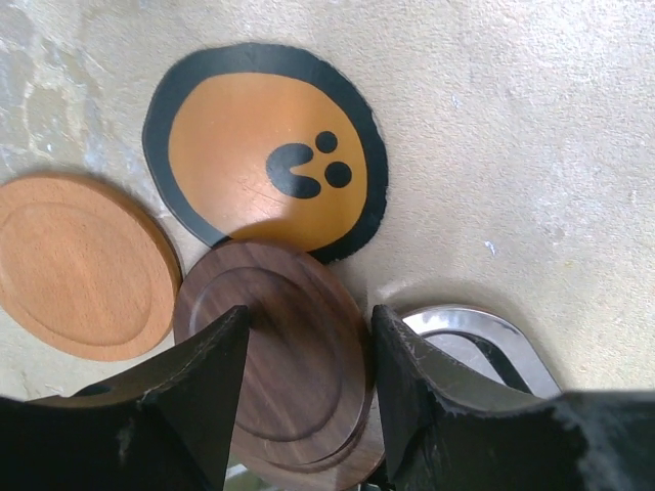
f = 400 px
range to the dark brown coaster at (287,308): 14.7 cm.
range to the light wooden coaster at (77,266): 16.7 cm.
straight-line distance the dark brown coaster at (287,308) to the light wooden coaster at (77,266): 9.5 cm.
the point at (85,332) depth (from camera): 18.4 cm.
